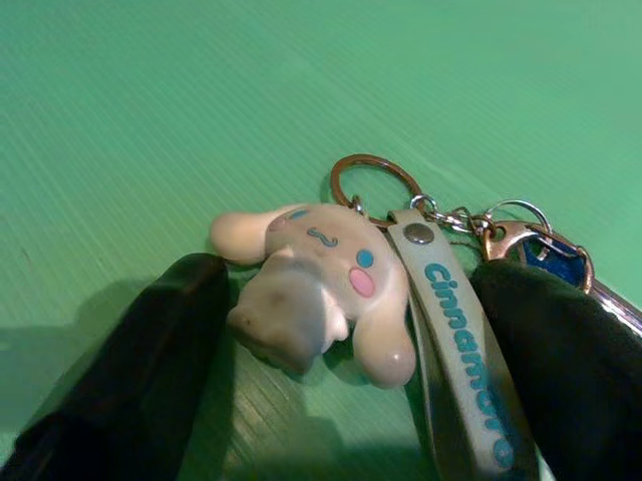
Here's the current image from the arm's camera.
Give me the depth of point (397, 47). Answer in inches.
5.8 in.
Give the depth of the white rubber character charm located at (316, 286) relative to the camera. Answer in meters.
0.086 m.
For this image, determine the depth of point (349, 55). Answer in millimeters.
144 mm.
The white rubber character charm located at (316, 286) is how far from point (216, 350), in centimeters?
2.8 cm.
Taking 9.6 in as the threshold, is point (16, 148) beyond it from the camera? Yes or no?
No.
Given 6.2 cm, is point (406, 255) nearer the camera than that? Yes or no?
No.
